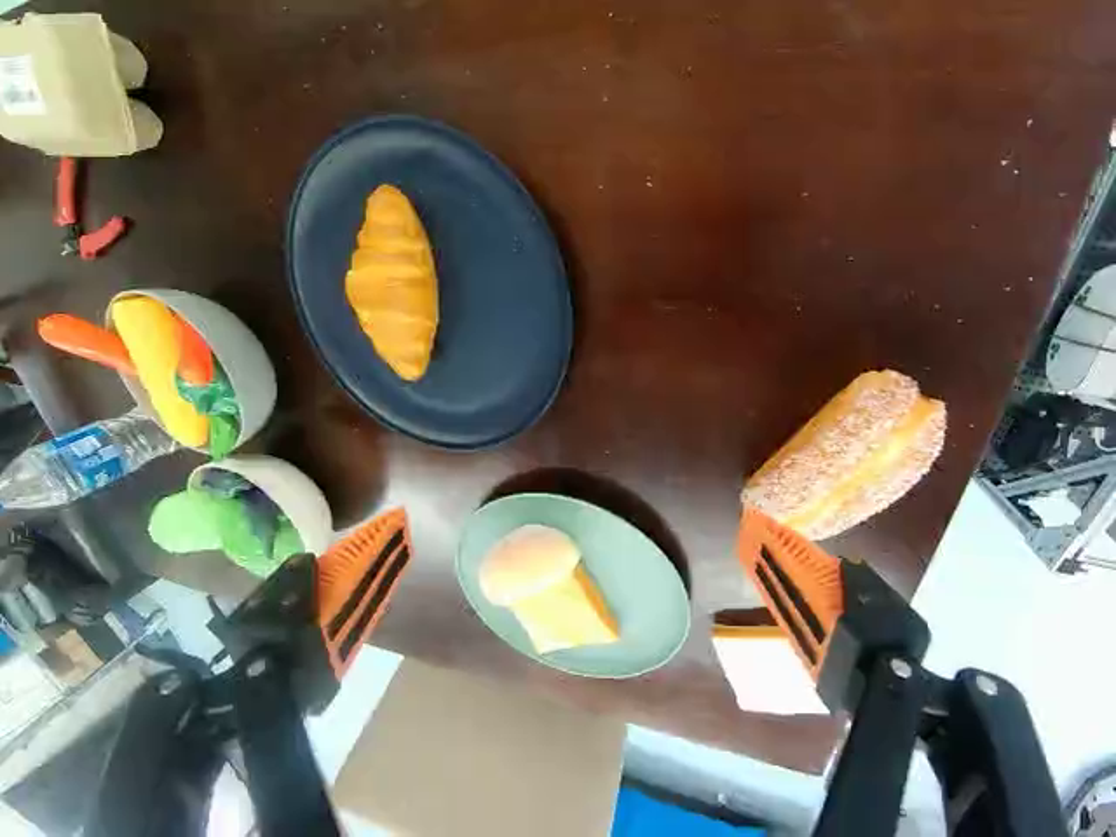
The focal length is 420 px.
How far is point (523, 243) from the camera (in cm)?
29.3
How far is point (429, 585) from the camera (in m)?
0.518
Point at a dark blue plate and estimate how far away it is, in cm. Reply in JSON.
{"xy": [508, 297], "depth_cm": 31.6}
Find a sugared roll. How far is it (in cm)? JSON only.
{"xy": [837, 457], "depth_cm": 24.8}
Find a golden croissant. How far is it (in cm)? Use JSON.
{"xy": [393, 285], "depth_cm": 30.0}
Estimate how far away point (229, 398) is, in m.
0.379
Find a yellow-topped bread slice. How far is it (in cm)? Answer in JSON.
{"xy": [574, 614], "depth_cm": 42.4}
